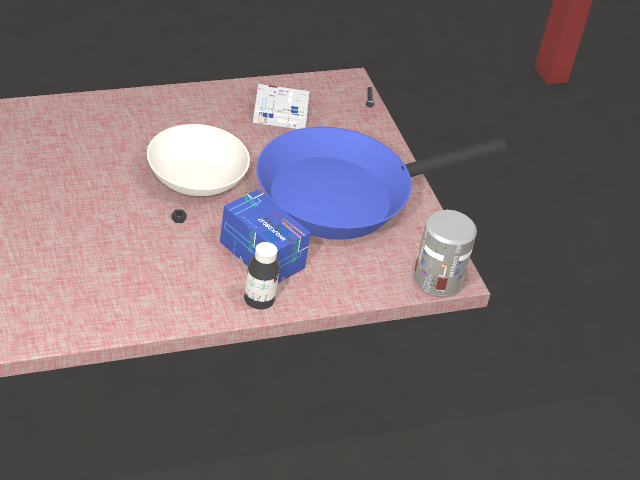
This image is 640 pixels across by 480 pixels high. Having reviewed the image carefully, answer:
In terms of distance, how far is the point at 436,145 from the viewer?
134.49 inches

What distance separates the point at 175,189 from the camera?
218.7 cm

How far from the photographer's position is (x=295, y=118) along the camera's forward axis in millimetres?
2365

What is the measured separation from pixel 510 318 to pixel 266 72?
36.67 inches

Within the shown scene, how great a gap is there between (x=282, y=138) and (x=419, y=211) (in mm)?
243

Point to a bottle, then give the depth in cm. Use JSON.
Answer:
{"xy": [262, 277], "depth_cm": 202.2}

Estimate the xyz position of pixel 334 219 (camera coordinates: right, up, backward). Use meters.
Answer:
(0.022, 0.031, -2.221)

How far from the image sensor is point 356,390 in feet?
9.236

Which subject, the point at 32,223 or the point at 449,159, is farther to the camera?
the point at 449,159

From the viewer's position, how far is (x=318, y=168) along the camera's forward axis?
2.306 meters

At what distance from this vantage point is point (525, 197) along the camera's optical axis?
3.317 m

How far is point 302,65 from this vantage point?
11.749 ft

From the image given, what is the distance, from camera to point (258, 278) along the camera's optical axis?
2025mm

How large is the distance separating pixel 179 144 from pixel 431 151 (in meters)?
1.215

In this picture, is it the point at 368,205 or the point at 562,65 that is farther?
the point at 562,65

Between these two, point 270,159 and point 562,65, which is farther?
point 562,65

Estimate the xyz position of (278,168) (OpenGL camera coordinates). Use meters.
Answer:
(-0.065, 0.112, -2.286)

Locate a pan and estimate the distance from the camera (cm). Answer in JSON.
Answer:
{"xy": [346, 178], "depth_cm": 229.7}

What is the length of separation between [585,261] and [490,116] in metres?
0.516
